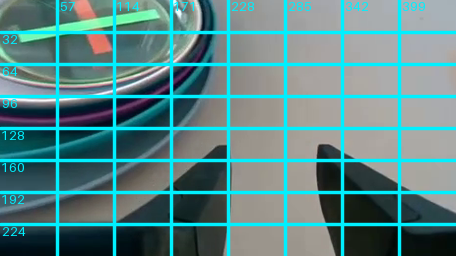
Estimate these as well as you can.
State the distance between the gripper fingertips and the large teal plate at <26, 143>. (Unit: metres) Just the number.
0.16
